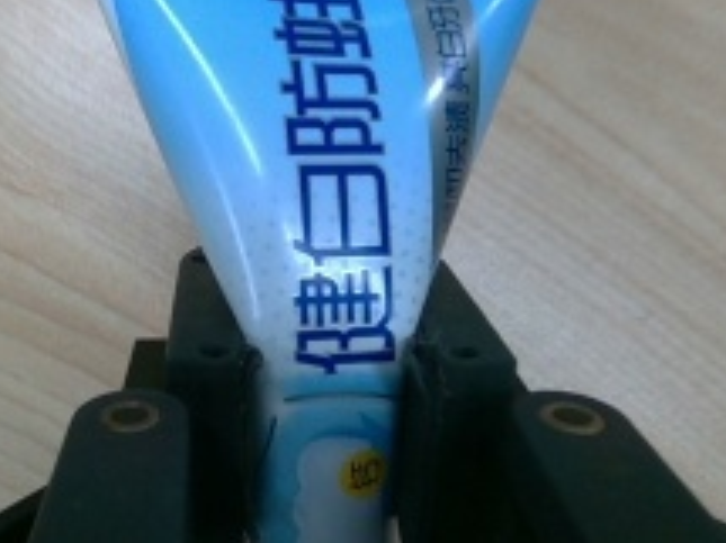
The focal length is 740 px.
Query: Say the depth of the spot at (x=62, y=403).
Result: It's about 0.153 meters away.
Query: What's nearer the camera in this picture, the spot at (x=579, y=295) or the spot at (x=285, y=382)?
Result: It's the spot at (x=285, y=382).
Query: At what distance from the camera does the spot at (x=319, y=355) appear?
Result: Estimated at 0.081 meters.
